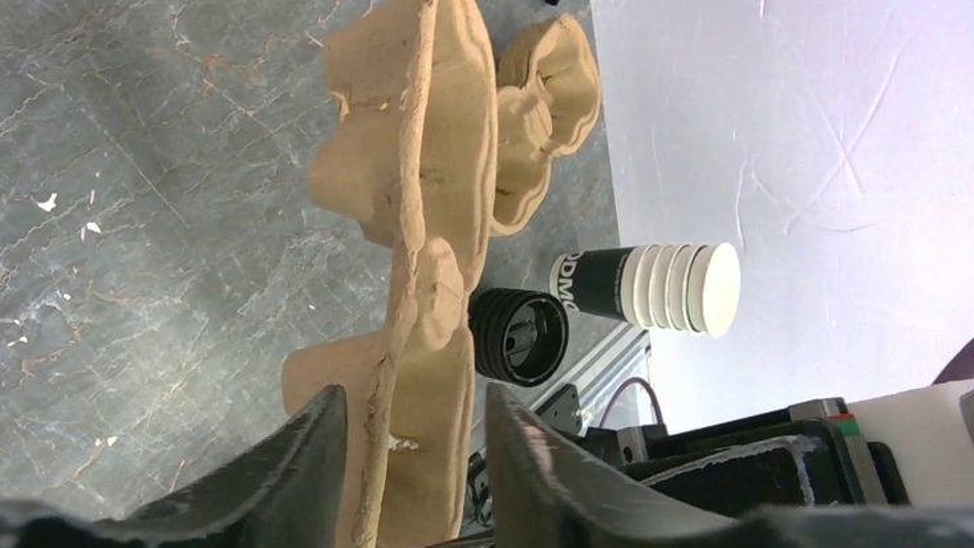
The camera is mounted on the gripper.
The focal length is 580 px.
how far forward must the claw go to be level with the carrier at pixel 406,173
Measure in inches.

Approximately 2.1 in.

